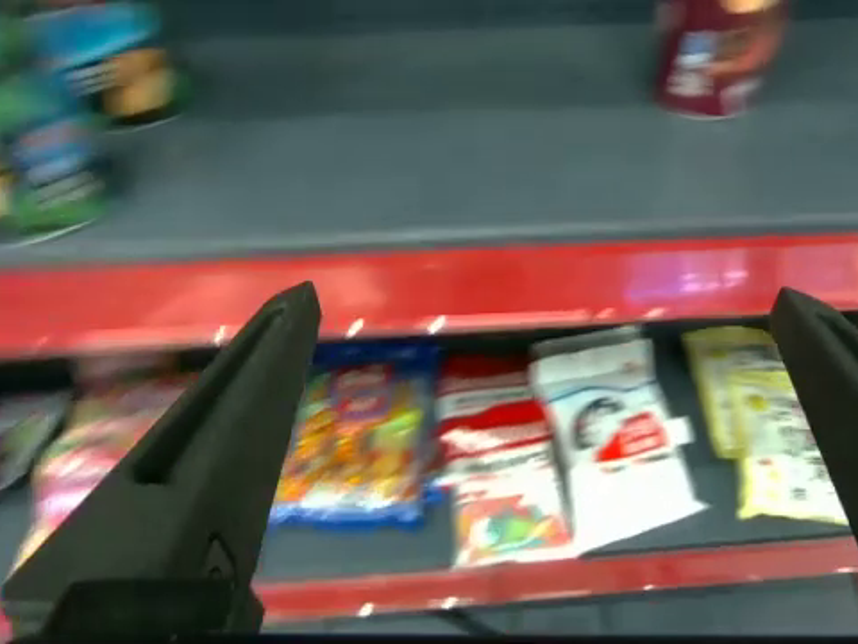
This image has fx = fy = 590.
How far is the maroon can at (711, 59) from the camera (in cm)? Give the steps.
Real size ≈ 6.5 cm
Endpoints: (662, 59), (771, 59)
Size in pixels = 771 - 662 = 109 px
Distance = focal length * real size / size in pixels = 590 * 6.5 / 109 = 35.2 cm
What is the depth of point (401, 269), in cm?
28.9
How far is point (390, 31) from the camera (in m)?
0.48
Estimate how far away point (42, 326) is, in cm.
28.9
